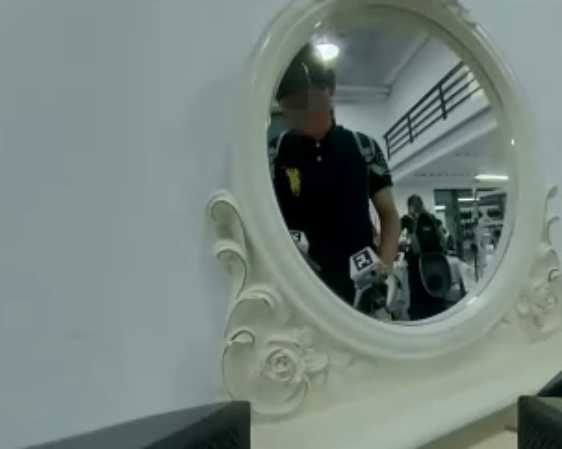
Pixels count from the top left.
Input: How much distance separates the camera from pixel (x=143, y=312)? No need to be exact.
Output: ~40 cm
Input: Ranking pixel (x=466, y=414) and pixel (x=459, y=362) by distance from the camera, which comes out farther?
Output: pixel (x=459, y=362)
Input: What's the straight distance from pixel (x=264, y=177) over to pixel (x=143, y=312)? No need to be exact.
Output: ~25 cm
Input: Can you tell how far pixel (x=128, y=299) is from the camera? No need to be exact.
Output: ~40 cm
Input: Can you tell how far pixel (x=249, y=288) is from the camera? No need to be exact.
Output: ~38 cm
